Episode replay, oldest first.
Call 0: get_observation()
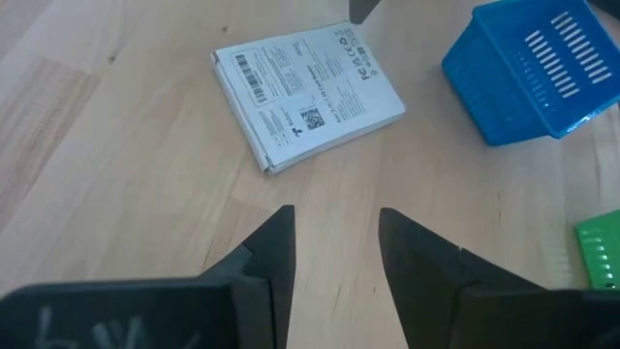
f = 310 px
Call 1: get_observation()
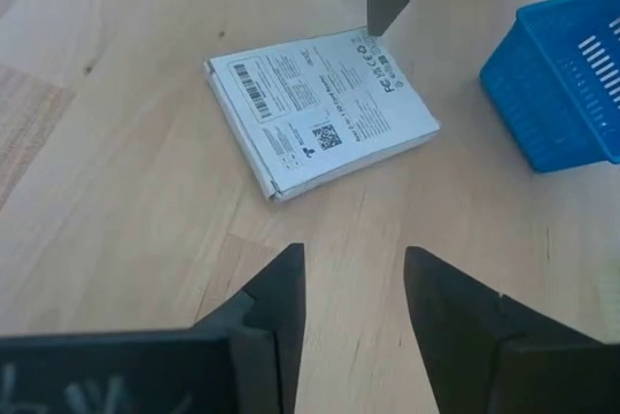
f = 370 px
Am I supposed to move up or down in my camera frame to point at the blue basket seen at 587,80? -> up
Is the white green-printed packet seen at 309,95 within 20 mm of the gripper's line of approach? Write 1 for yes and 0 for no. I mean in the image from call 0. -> 0
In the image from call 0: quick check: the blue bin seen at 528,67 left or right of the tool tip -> right
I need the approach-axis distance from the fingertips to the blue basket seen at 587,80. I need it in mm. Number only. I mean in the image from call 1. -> 244
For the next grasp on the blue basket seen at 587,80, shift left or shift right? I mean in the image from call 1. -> right
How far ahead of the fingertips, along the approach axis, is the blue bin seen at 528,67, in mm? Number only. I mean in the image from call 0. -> 247
